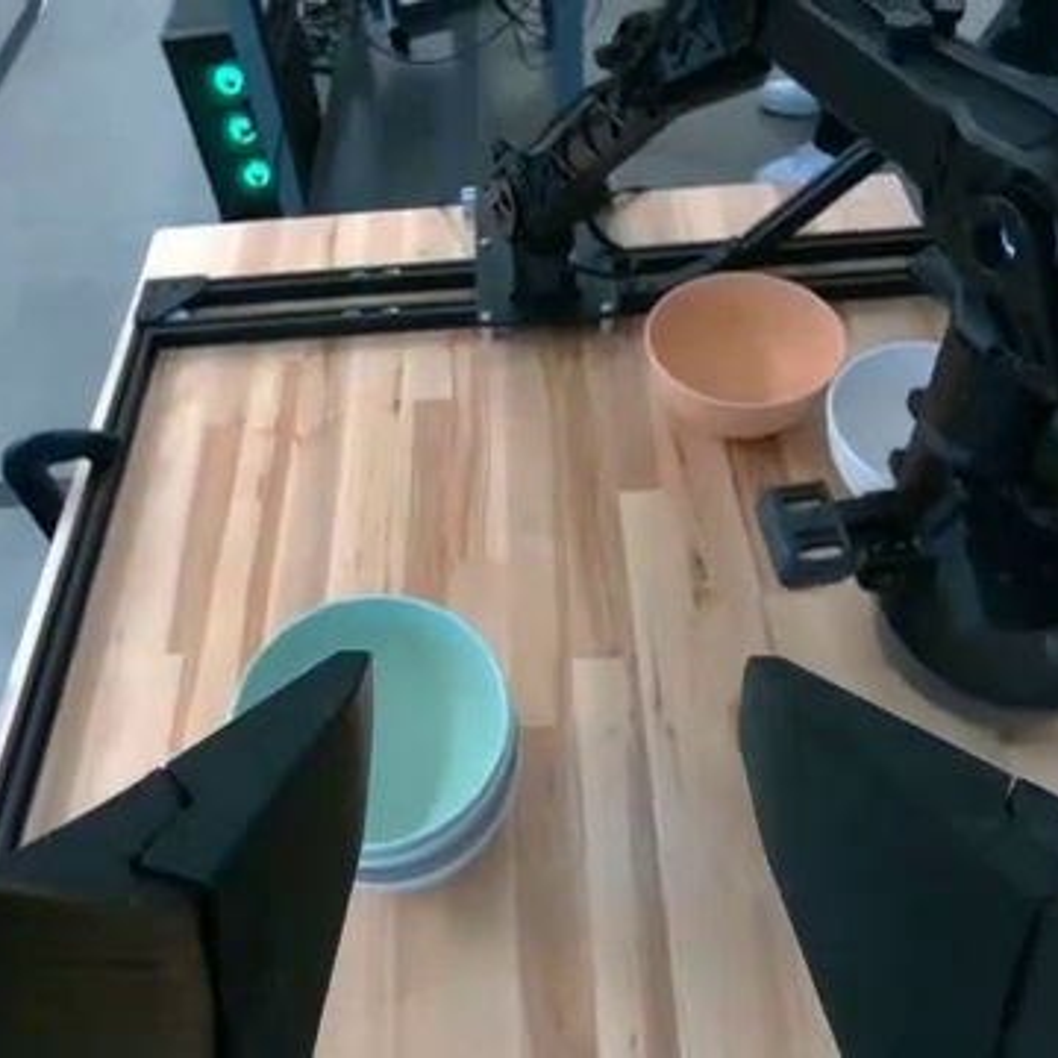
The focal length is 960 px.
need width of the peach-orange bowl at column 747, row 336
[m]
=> about 0.150 meters
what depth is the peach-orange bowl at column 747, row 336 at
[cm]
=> about 78.1 centimeters
